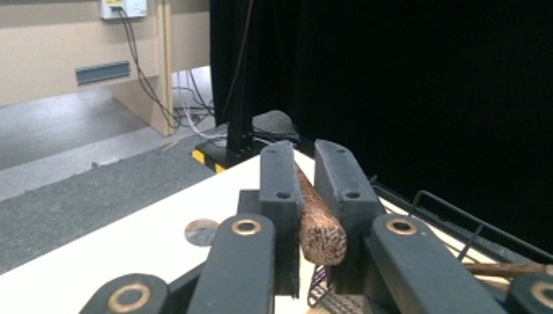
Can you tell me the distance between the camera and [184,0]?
1.488 metres

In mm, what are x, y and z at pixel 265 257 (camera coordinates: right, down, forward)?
(-2, 18, 63)

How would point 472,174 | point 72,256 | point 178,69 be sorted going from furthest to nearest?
point 178,69 > point 472,174 > point 72,256

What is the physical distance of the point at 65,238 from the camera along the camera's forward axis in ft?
3.706

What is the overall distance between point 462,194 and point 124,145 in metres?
1.408

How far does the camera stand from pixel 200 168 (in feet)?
5.128

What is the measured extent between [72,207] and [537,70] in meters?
1.509

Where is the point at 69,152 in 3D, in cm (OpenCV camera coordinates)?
(-91.9, -2.2, 153.2)

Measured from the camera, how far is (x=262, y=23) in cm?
142.0

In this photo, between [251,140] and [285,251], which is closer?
[285,251]

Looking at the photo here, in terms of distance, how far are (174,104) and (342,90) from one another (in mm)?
1028

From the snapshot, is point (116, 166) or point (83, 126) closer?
point (116, 166)

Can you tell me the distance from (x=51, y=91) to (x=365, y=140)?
1.192 metres

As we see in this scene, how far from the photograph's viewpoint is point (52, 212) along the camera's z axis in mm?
1223

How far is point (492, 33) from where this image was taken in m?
0.969

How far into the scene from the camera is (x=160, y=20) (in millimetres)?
1440

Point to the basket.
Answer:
[451,225]

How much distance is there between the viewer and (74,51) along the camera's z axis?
1259mm
